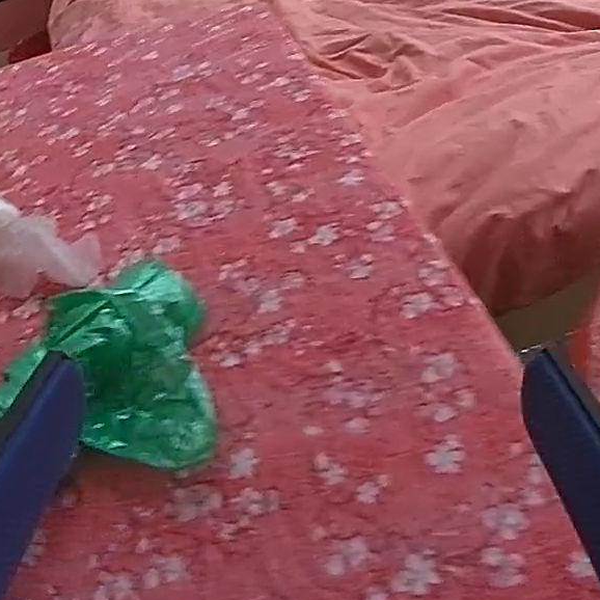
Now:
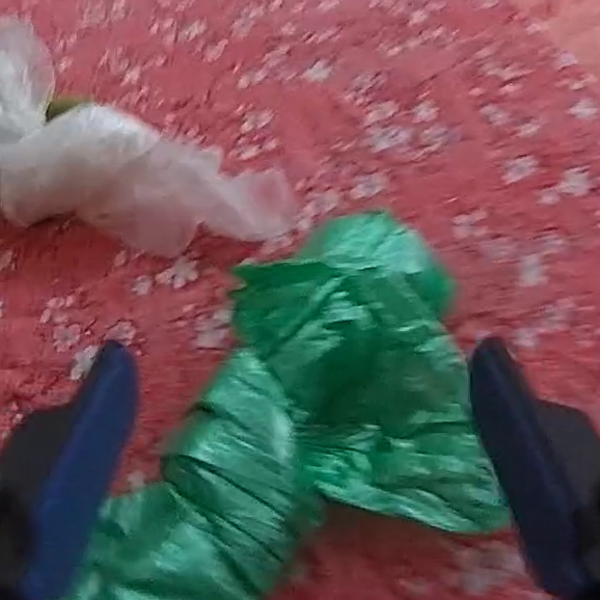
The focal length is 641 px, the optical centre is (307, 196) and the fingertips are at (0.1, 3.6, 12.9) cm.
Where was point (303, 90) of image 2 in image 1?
[138, 177]
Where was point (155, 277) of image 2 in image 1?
[11, 311]
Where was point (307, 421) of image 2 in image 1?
[89, 400]
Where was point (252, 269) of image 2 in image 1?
[57, 298]
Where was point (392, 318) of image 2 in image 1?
[141, 328]
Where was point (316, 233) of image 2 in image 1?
[117, 278]
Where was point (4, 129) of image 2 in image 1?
out of view
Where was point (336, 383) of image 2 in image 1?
[105, 374]
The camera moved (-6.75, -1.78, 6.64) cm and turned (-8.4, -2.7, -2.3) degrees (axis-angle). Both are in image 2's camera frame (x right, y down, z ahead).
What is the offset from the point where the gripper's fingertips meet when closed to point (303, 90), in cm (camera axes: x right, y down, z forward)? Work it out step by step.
In image 1: (138, 177)
Lens distortion: small
With the camera's turn undone = (138, 177) rotated by (8.4, 2.7, 2.3) degrees = (170, 76)
Parallax in x = 170 − 303 = -133 px
Pixels from centre = 170 − 307 = -137 px
Depth = (focal length × move right − pixels from centre × move ahead) / parallax = (641 × (-6.75) − (-137) × 6.64) / (-133) = (-4326.75 − (-909.68)) / (-133) = -3417.07 / (-133) = 25.7 cm
Right of the camera = (x − centre x) × depth / focal length = (303 − 307) × 25.7 / 641 = -0.2 cm
Down from the camera = (y − centre y) × depth / focal length = (90 − 196) × 25.7 / 641 = -4.2 cm
From the fingertips = (right, down, depth) − fingertips = (-0.2, -4.2, 25.7) − (0.1, 3.6, 12.9) = (-0.3, -7.8, 12.8) cm
Between the fingers? no
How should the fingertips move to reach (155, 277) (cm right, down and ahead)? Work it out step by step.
In image 1: (11, 311)
Lens distortion: too large to triangulate
Estimated depth ≈ 19.1 cm
Right of the camera = (x − centre x) × depth / focal length = (155 − 307) × 19.1 / 641 = -4.5 cm
Down from the camera = (y − centre y) × depth / focal length = (277 − 196) × 19.1 / 641 = 2.4 cm
From the fingertips = (right, down, depth) − fingertips = (-4.5, 2.4, 19.1) − (0.1, 3.6, 12.9) = (-4.6, -1.2, 6.2) cm
Between the fingers? no
